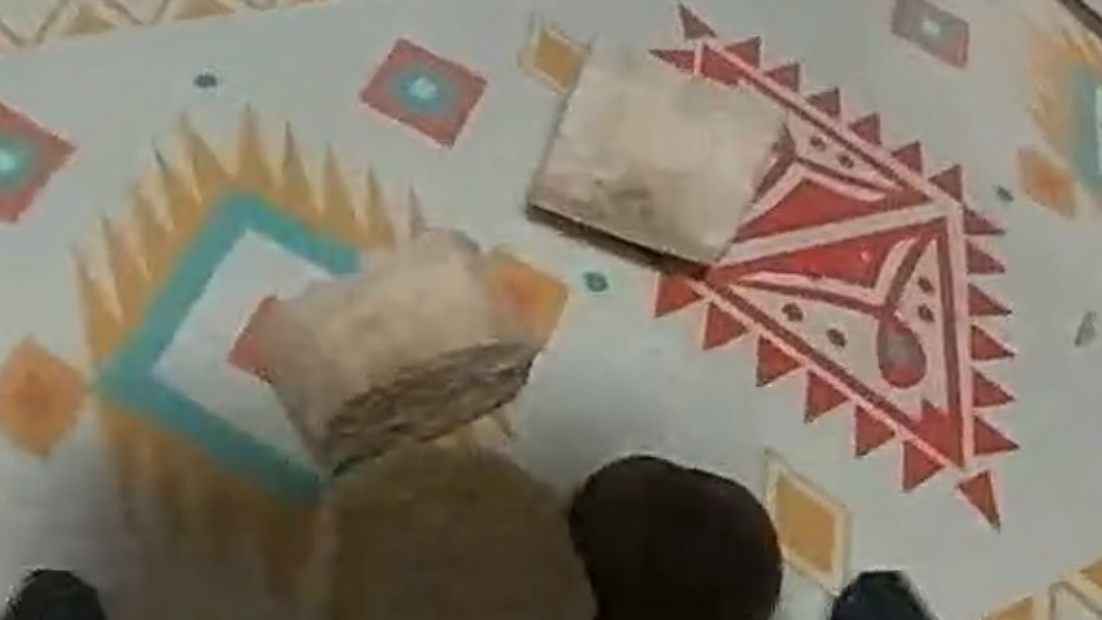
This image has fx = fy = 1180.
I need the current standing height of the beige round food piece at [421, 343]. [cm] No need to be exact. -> roughly 3 cm
